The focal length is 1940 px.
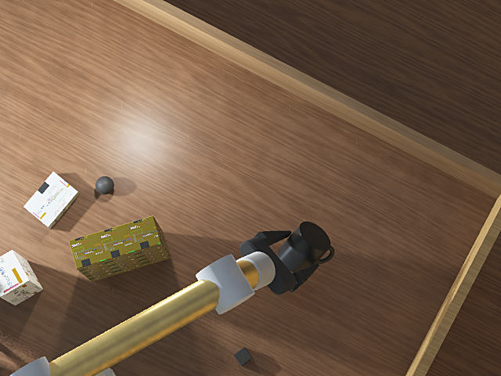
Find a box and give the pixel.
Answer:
[52,200]

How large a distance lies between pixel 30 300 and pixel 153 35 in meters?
0.63

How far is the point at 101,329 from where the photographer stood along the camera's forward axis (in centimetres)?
413.6

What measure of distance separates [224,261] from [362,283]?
0.56 meters

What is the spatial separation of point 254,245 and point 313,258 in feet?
0.52

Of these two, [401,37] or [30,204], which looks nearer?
[30,204]

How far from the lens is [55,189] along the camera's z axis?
4.15 meters

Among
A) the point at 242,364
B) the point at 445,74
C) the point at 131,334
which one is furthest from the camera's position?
the point at 445,74

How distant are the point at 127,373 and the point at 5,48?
75.5 centimetres

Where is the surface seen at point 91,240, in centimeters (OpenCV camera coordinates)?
(-31.8, 10.6, 387.6)

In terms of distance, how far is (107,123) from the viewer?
4.20 metres

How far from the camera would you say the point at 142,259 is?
4.04 meters

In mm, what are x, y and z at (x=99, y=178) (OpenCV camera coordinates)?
(-324, -19, 4151)

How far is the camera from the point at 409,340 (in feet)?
13.50

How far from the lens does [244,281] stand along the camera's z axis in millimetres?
3660

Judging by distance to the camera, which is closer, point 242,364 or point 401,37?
point 242,364

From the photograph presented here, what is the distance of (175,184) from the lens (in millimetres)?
4176

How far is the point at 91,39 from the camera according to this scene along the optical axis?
422.5 centimetres
